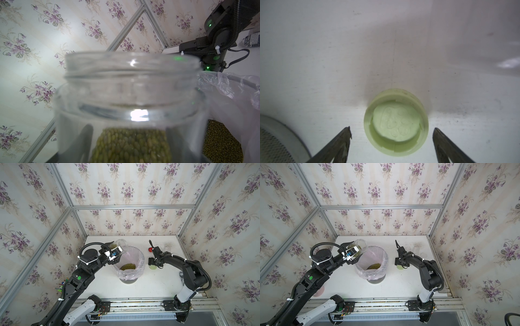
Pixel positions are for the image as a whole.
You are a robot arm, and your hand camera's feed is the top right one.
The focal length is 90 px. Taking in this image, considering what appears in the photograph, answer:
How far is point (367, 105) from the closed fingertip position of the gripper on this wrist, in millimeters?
49

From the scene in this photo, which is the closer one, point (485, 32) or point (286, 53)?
point (485, 32)

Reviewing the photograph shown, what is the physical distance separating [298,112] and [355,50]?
128 millimetres

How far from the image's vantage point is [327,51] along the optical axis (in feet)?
0.39

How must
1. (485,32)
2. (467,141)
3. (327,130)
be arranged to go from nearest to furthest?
(485,32), (467,141), (327,130)

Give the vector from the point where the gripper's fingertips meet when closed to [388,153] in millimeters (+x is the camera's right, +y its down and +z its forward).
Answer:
(-3, 37, 23)

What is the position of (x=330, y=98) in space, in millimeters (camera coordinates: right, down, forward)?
(-85, 23, 128)

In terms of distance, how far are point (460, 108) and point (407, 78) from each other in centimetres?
7.4

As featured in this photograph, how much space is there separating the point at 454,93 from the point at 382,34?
10.8 cm

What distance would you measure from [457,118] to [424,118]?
0.142 feet

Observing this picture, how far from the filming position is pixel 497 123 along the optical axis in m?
0.11

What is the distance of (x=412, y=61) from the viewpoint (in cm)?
10.9

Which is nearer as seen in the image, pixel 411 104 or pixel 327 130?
pixel 411 104

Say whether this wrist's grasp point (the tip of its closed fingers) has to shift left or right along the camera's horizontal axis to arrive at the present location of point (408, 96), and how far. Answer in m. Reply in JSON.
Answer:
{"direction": "right", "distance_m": 0.020}

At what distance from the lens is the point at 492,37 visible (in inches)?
3.79

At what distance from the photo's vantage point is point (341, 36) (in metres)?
0.11

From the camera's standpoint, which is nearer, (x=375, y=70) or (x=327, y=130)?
(x=375, y=70)

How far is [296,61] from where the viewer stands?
12.4cm

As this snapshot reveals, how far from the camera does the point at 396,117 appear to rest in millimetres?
117

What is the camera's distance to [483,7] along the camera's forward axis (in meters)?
0.09

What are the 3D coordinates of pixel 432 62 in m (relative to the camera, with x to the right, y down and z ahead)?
(0.048, -0.020, 0.107)

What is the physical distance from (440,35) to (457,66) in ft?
0.13

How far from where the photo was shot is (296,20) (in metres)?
0.12

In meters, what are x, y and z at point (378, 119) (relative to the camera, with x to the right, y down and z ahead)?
(-0.016, 0.047, 0.120)

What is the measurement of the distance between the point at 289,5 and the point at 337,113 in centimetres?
14.3

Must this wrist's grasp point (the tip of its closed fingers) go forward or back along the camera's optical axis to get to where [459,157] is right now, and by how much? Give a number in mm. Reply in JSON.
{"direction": "back", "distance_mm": 36}

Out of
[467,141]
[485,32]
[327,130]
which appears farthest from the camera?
[327,130]
